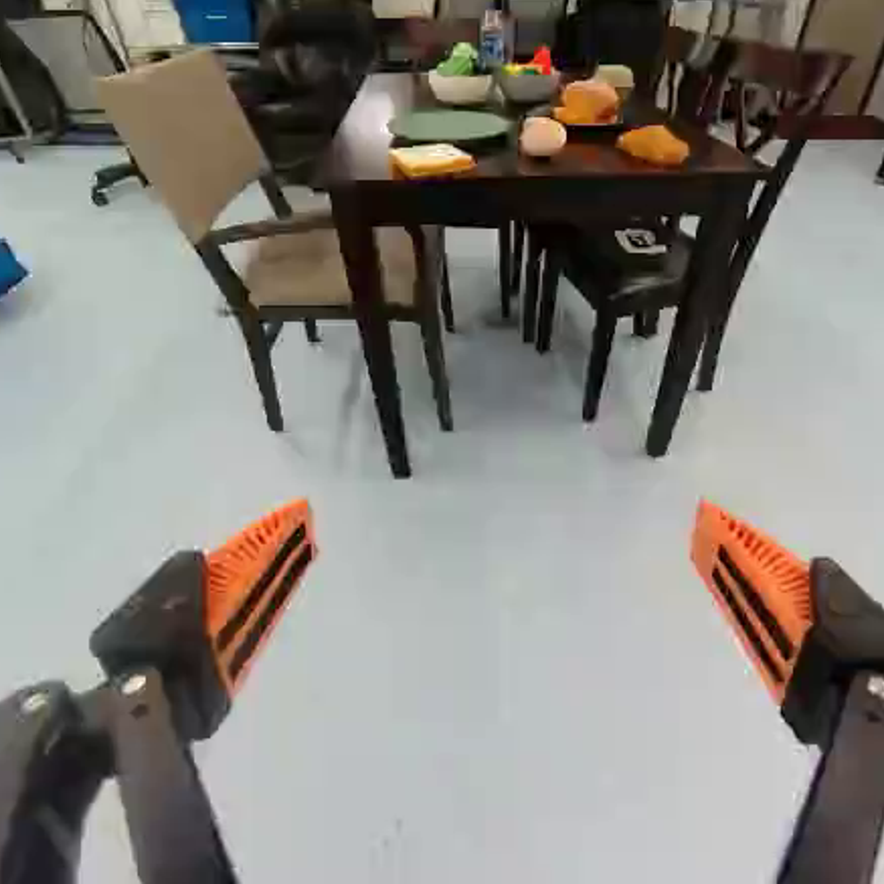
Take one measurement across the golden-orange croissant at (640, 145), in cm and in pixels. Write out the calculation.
Physical span ≈ 12.9 cm
Edge pixels: (615, 145), (688, 145)
Span in the image = 688 - 615 = 73 px
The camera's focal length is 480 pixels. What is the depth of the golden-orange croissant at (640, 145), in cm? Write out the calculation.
Depth = focal length * physical span / span in the image = 480 * 12.9 / 73 = 84.8 cm
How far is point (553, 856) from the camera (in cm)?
71.6
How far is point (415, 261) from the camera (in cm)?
101.9
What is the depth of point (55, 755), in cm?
9.4
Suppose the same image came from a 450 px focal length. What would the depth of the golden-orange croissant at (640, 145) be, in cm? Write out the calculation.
Depth = focal length * physical span / span in the image = 450 * 12.9 / 73 = 79.5 cm
